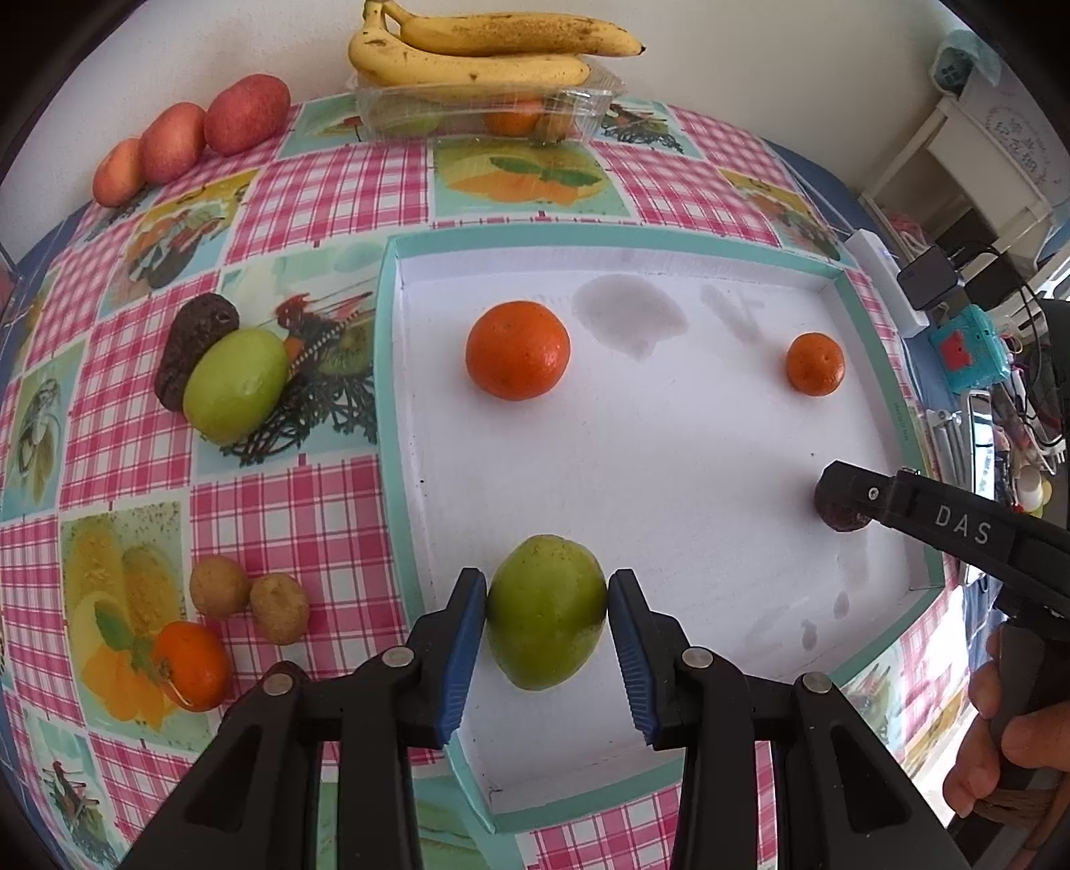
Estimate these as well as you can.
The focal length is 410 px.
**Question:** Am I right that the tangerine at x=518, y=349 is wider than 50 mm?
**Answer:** No

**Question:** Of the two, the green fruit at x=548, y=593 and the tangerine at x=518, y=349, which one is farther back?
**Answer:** The tangerine

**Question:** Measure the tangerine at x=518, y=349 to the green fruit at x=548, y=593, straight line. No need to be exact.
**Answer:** 82 mm

